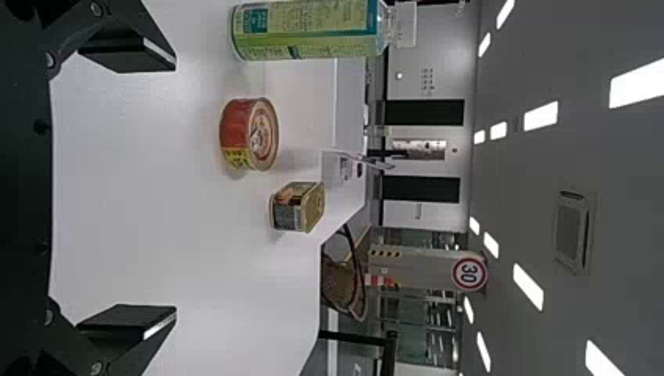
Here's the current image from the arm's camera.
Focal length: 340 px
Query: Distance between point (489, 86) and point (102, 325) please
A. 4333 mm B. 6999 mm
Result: B
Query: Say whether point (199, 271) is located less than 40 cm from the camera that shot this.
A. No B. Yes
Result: B
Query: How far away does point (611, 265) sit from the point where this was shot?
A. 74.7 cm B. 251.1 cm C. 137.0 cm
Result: B
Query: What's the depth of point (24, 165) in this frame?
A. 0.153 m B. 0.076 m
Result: B
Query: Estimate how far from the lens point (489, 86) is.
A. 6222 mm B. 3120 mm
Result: A
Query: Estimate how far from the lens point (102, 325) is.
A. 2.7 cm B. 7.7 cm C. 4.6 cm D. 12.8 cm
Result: D
